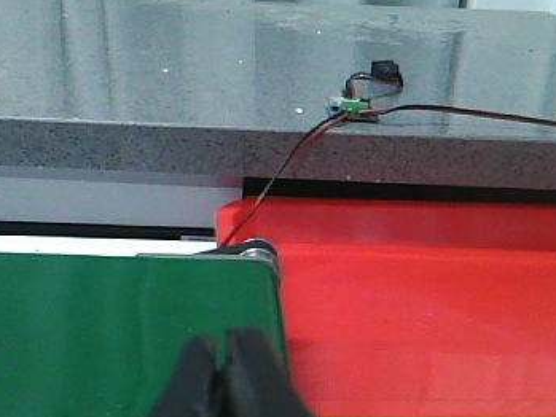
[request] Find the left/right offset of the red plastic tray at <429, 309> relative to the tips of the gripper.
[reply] Right: 13.5 centimetres
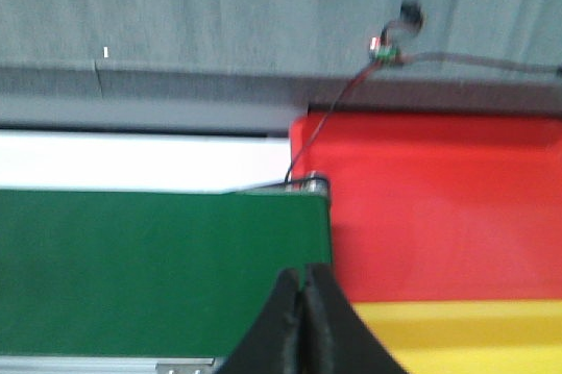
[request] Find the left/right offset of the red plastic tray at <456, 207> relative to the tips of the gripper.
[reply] Right: 15.1 centimetres
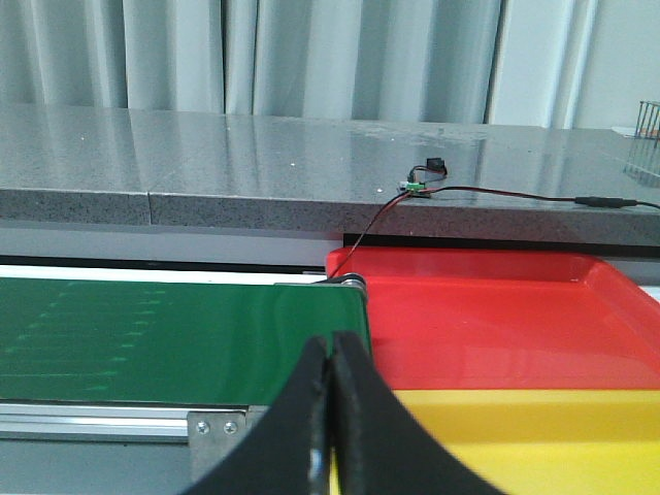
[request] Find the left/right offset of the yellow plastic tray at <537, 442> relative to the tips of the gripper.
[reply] Right: 14.3 centimetres
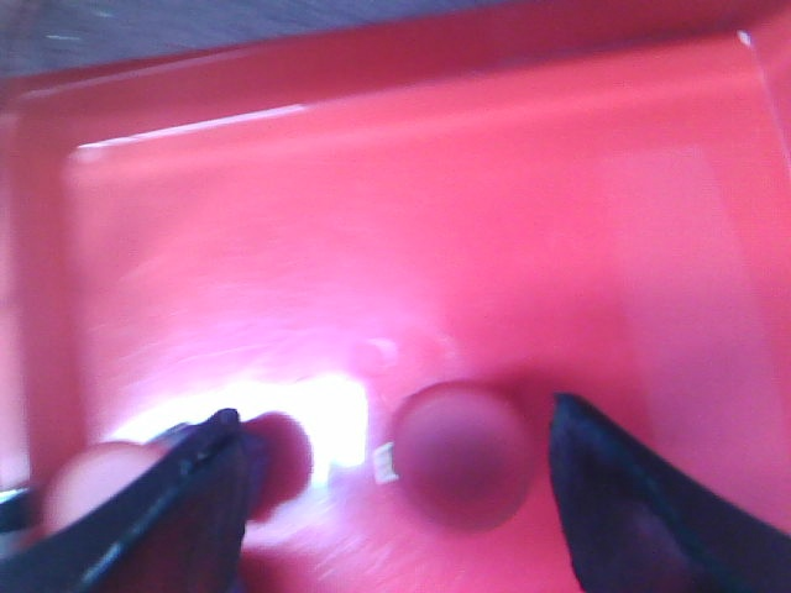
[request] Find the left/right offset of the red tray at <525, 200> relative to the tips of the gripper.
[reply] Right: 5.0 centimetres
